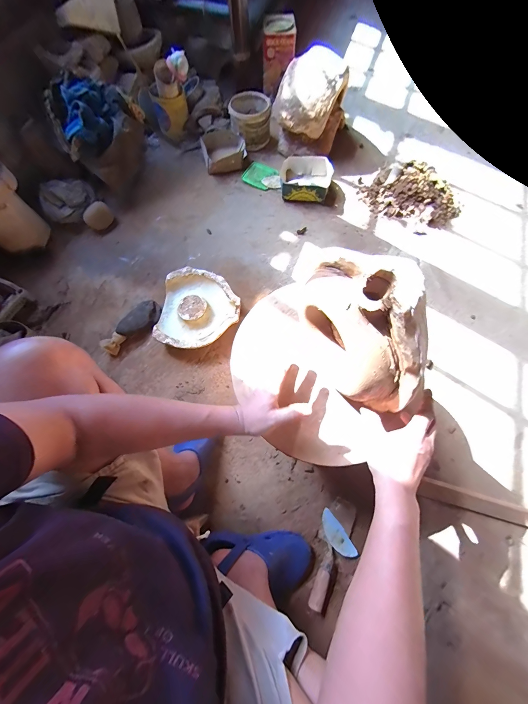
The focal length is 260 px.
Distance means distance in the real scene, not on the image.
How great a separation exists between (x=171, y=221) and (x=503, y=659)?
1.632 meters

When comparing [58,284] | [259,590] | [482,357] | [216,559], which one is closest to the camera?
[259,590]

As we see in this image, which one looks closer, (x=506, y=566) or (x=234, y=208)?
(x=506, y=566)

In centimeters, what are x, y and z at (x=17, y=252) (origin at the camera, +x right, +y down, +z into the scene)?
(-95.2, -38.6, 100.0)

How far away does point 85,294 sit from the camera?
0.979 meters

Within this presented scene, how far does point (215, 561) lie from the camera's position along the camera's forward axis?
548 millimetres

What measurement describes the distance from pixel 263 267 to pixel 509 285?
0.883 m

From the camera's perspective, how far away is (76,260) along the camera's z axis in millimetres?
1011

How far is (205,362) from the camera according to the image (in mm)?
857

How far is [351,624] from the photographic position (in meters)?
0.291

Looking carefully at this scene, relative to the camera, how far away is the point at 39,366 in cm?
36.4

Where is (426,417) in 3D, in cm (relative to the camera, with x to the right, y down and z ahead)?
(24.9, 10.0, 39.6)

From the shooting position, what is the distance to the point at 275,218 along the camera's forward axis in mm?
1061

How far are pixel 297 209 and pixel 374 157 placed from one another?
491 mm

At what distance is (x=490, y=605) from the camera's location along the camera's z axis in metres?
0.629

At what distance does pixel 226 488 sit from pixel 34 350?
0.569m

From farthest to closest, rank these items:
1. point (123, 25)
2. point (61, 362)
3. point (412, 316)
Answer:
point (123, 25)
point (61, 362)
point (412, 316)

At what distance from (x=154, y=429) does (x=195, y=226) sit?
93.5cm

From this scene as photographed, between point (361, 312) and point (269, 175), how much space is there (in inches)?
43.85

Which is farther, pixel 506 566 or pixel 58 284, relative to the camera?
pixel 58 284

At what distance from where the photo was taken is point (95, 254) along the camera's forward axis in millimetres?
1027

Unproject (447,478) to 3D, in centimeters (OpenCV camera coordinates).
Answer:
(52.6, 36.1, 73.9)

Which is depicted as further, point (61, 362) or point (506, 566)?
point (506, 566)
